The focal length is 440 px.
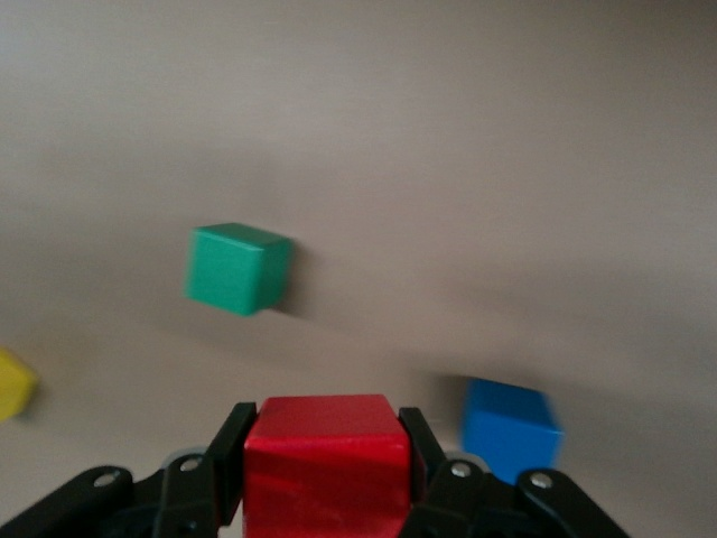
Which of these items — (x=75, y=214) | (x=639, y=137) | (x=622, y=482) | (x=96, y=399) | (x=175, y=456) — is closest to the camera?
(x=175, y=456)

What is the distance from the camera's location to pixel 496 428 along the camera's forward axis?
0.253 m

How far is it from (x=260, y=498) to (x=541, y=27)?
0.284 meters

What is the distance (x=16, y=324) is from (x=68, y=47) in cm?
24.7

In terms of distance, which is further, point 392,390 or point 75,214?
point 75,214

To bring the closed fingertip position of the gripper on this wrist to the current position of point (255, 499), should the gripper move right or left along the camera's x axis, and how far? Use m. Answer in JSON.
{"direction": "left", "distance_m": 0.021}

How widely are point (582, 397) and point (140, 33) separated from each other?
0.405 meters

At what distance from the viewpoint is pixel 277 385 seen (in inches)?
13.37

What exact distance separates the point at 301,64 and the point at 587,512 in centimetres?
29.1

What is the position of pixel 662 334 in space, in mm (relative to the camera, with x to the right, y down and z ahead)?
(189, 40, 269)

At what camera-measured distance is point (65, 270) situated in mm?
369

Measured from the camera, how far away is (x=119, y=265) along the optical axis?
0.356 metres

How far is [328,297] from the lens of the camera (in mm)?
317

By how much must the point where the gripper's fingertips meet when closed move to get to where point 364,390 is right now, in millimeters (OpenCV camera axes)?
(13, 29, 159)

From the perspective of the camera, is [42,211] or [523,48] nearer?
[523,48]

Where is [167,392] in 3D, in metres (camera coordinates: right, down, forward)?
(-0.165, 0.104, 0.366)

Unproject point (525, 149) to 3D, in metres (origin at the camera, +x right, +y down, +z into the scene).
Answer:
(0.103, -0.076, 0.269)

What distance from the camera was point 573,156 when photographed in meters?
0.264

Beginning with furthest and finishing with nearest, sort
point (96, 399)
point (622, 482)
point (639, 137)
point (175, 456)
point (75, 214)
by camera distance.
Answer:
point (96, 399)
point (75, 214)
point (622, 482)
point (639, 137)
point (175, 456)

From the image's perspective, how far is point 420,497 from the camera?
0.413 ft

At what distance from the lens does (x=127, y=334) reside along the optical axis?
366 millimetres

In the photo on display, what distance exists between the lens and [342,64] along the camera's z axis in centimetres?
28.6

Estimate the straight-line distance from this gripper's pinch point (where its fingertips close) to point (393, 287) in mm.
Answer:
152

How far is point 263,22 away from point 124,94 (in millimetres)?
124

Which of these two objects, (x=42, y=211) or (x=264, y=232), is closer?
(x=264, y=232)

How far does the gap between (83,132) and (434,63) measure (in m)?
0.277

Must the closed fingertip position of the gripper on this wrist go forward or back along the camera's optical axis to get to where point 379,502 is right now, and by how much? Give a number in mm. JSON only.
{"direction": "back", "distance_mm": 30}
